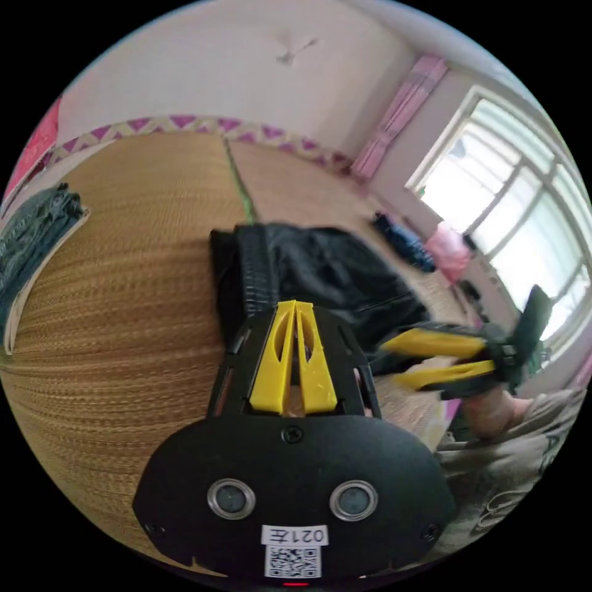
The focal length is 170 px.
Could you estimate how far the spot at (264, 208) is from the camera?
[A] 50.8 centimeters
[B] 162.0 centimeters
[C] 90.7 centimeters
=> [A]
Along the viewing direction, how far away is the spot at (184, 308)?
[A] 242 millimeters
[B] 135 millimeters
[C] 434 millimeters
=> [A]
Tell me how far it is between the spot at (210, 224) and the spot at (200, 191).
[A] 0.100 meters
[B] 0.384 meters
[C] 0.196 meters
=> [C]
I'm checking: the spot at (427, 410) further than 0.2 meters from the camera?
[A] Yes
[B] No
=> [A]
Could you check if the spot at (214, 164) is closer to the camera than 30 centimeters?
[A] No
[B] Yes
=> [A]
